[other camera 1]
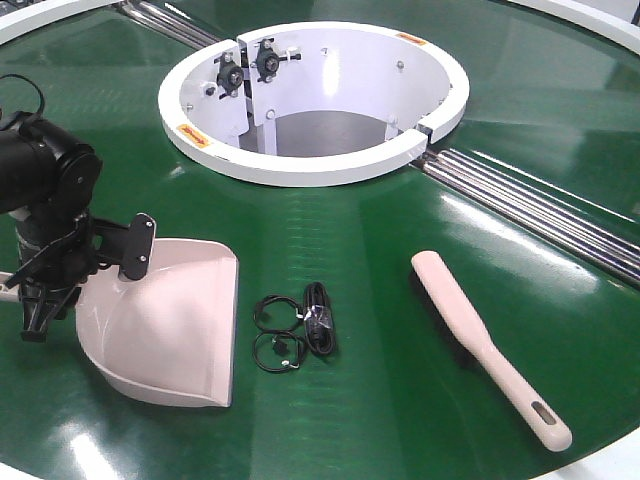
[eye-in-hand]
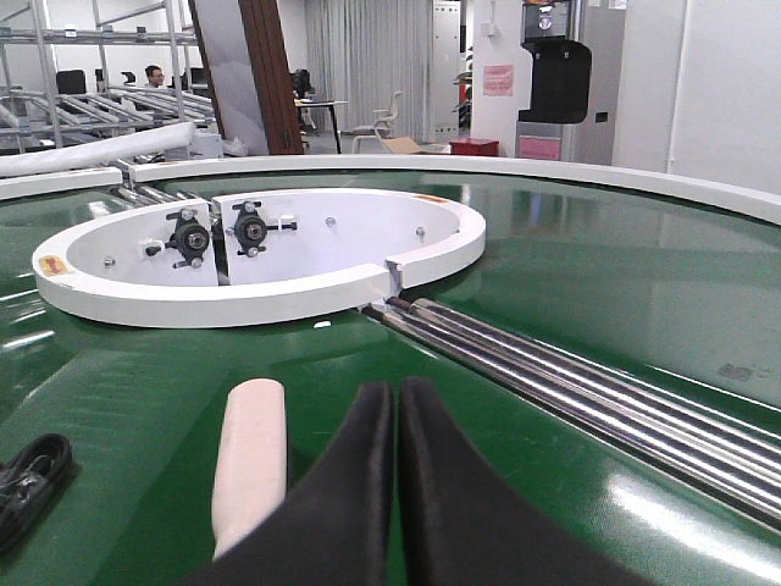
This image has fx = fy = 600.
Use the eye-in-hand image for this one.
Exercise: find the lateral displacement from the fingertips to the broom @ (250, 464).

Left: 2.9 inches.

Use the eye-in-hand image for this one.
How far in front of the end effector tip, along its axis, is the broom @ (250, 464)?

6.5 inches.

